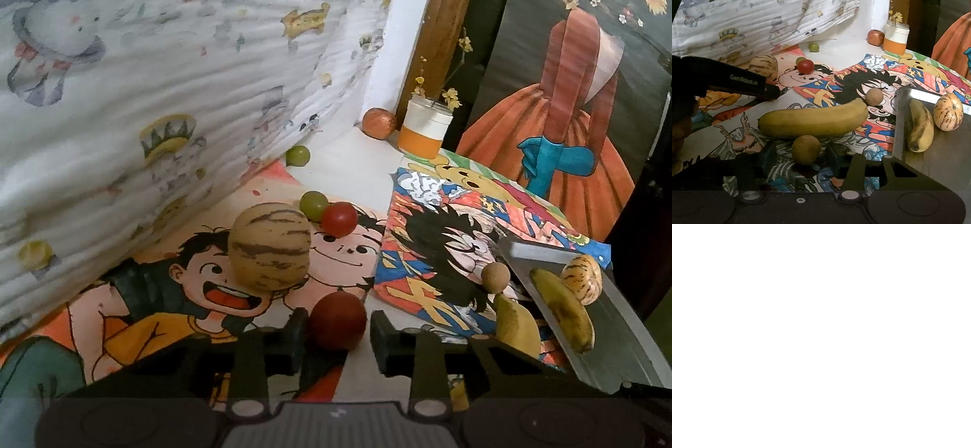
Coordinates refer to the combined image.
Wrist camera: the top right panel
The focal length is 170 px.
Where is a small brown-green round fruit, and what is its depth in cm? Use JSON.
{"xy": [806, 149], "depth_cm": 14.5}
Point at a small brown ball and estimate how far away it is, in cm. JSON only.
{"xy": [873, 97], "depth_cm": 22.8}
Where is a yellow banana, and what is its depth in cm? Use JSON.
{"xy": [812, 121], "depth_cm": 16.4}
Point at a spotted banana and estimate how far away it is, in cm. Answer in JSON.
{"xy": [920, 126], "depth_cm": 15.9}
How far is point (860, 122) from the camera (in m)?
0.178
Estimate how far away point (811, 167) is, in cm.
14.9
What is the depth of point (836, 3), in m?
0.366
